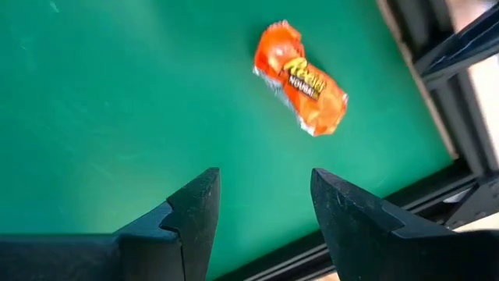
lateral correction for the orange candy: 2.7 cm right
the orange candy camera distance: 15.0 cm
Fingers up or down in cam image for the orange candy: up
